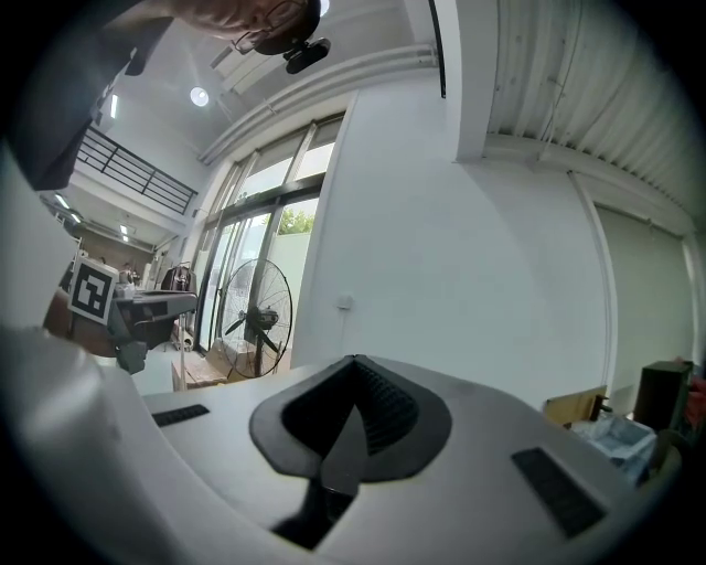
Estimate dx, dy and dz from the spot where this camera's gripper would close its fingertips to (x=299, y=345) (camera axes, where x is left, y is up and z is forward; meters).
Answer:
(0.427, -0.482, 1.042)

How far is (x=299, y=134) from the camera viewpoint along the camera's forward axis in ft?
8.910

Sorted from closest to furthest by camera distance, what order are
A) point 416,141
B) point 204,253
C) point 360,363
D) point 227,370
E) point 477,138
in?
point 360,363 → point 477,138 → point 227,370 → point 416,141 → point 204,253

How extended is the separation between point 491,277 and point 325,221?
50.01 inches

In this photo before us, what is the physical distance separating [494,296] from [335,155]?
189.1 cm

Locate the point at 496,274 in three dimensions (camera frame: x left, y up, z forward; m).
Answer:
(-0.838, 0.000, 0.833)

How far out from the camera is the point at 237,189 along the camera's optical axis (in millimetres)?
2888

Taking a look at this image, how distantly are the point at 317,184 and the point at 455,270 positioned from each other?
1789 mm

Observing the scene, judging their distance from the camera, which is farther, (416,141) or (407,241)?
(416,141)

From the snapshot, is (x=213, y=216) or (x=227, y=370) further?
(x=213, y=216)

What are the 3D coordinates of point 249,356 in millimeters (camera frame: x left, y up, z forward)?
(895, -687, 1159)

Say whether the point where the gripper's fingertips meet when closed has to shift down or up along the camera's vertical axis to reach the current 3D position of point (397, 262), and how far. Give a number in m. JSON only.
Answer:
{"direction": "up", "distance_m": 0.133}

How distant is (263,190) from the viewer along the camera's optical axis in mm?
2444

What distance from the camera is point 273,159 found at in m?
2.740

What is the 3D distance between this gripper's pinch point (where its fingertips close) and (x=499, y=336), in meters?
1.078

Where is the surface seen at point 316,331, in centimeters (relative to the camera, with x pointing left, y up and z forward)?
(29.8, -41.1, 113.8)

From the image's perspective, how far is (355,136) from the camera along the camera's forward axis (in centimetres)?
155.3

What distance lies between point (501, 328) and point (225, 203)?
472.3 cm

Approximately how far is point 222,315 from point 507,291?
3.206 metres

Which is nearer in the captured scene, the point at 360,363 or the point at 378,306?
the point at 360,363

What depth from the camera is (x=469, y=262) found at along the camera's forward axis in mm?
910

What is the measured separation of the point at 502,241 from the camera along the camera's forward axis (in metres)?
0.857

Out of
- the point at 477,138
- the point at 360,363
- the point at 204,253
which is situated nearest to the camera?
the point at 360,363

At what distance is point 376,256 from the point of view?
3.686ft

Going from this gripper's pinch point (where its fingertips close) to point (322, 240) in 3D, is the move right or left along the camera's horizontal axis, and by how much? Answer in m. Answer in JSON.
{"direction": "left", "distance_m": 0.276}

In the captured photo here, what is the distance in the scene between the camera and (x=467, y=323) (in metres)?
0.834

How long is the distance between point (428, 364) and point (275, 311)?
1088 millimetres
